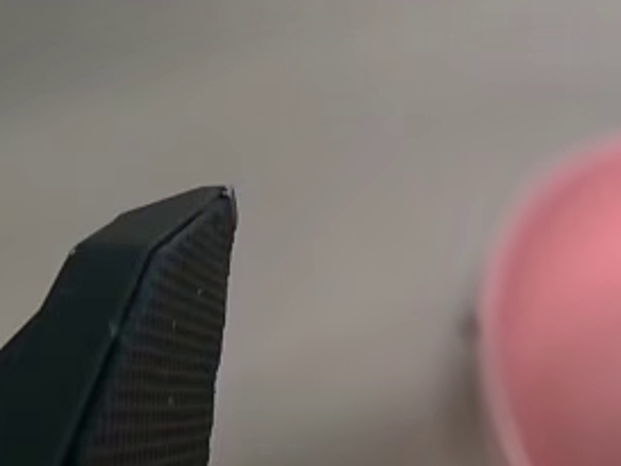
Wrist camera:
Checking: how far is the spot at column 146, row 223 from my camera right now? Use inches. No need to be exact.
~3 in
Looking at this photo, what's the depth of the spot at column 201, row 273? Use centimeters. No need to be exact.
~9 cm
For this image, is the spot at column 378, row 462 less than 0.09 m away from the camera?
nope
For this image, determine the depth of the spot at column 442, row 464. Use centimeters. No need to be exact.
~20 cm
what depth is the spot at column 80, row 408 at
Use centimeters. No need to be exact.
~7 cm
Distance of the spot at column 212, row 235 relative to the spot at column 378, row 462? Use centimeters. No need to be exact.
~12 cm
